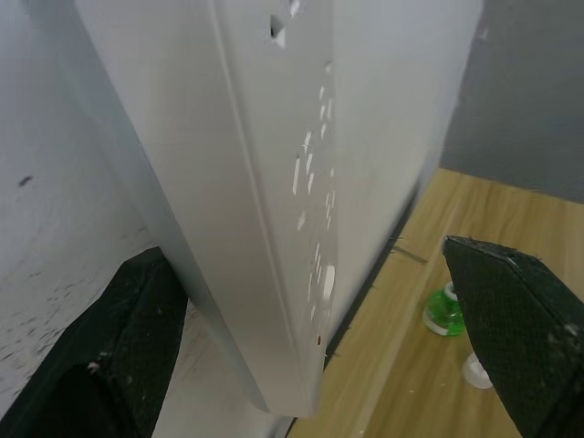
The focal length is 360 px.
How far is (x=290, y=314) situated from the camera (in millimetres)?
86

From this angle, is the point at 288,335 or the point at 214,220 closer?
the point at 214,220

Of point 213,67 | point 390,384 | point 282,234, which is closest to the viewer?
point 213,67

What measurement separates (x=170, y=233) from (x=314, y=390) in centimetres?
8.8

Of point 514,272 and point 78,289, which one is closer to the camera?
point 514,272

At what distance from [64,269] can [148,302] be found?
0.038 metres

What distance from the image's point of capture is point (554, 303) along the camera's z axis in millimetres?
63

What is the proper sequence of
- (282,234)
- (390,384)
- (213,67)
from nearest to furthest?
(213,67) < (282,234) < (390,384)

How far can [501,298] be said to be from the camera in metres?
0.074

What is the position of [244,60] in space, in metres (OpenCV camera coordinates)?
(-0.008, -0.025, 0.056)

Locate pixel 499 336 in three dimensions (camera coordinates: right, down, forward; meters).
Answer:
(0.043, 0.024, 0.074)

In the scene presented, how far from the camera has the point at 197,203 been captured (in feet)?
0.207

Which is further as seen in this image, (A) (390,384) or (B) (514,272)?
(A) (390,384)

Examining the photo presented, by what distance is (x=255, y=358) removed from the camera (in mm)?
96

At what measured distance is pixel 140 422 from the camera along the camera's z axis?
0.065 m

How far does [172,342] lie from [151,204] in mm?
32

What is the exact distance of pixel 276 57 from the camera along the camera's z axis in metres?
0.067

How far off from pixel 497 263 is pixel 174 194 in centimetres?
6.7

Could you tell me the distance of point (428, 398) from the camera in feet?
1.009

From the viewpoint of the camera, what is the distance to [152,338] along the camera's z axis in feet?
0.230

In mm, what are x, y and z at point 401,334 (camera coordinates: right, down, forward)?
(107, 114, 354)

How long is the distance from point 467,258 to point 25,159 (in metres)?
0.102
